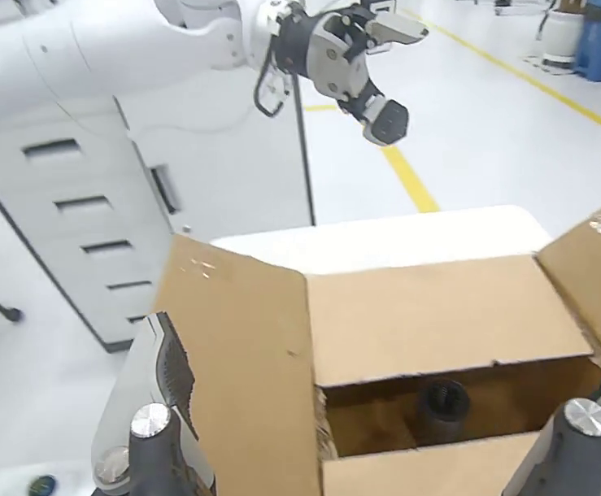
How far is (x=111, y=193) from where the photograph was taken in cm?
94.1

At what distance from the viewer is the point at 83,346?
1.382m

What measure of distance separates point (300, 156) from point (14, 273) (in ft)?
4.720

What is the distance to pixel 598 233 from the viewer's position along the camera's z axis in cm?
30.1

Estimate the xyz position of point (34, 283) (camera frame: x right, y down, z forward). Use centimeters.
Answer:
(-103.1, 15.2, 167.2)

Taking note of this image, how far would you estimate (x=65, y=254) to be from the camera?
1.032m

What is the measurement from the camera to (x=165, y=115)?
0.841 metres

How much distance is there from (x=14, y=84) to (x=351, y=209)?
1532 mm

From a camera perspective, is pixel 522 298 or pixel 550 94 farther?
pixel 550 94

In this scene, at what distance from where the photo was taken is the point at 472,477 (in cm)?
20.5

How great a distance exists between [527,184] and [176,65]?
72.08 inches

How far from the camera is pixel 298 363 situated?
291 mm

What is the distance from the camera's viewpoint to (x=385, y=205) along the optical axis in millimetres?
1843

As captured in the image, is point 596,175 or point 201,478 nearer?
point 201,478

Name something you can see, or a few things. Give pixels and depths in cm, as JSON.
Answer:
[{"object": "grey drawer cabinet", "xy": [86, 231], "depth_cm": 99.6}, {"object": "brown cardboard box", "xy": [430, 316], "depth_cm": 29.5}, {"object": "black ribbed cylinder", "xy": [443, 402], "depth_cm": 36.4}]

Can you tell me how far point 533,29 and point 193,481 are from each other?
480.7 centimetres

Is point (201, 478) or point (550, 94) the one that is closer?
point (201, 478)

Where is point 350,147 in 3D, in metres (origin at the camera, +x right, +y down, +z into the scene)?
(0.289, -0.556, 2.335)
